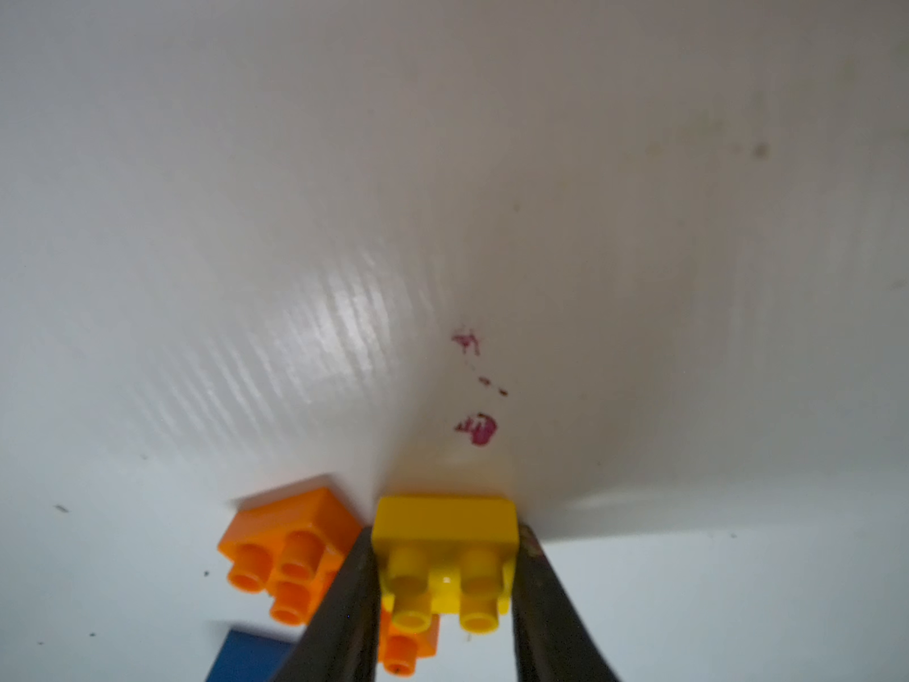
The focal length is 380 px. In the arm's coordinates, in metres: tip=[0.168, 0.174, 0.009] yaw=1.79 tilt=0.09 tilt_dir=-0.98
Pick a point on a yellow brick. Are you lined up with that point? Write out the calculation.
Yellow brick: at (445, 518)
Going straight down, the gripper lands at: (443, 554)
Gap right in the image ≈ 0.001 m
Gap up in the image ≈ 0.013 m
Image right, in the arm's axes = (cos(yaw), sin(yaw)) = (cos(1.79), sin(1.79)) = (-0.217, 0.976)
Image up, in the arm's axes = (-sin(yaw), cos(yaw)) = (-0.976, -0.217)
Move = gap right × image right + gap up × image up = 0.001 × (-0.217, 0.976) + 0.013 × (-0.976, -0.217) = (-0.013, -0.002) m
New position = tip + move = (0.168, 0.174) + (-0.013, -0.002) = (0.155, 0.172) m
Distance to move = √((-0.013)² + (-0.002)²) = 0.013 m
Lined up (within 0.02 m)? 0.013 < 0.02, so yes
